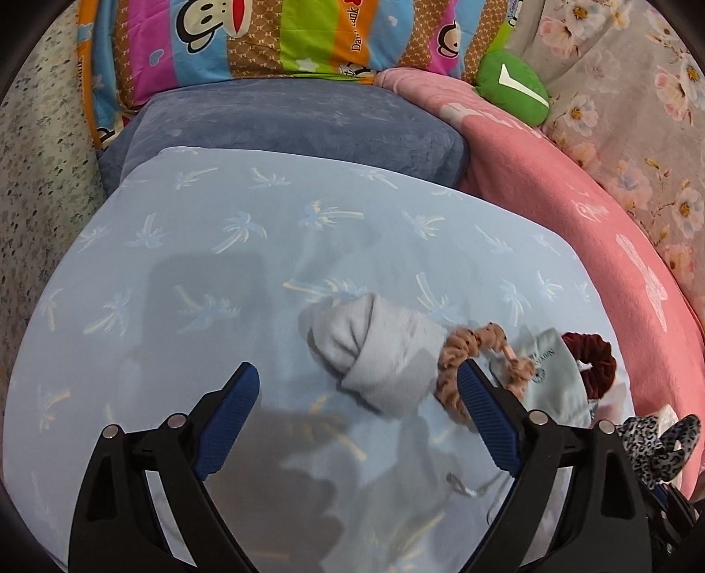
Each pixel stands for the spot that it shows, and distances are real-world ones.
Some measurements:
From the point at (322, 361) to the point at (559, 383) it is 18.3 cm.
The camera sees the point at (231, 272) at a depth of 18.1 cm.
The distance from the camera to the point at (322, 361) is 15.7 cm.
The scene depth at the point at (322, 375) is 15.2 cm.
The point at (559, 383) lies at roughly 16.1 cm from the camera.
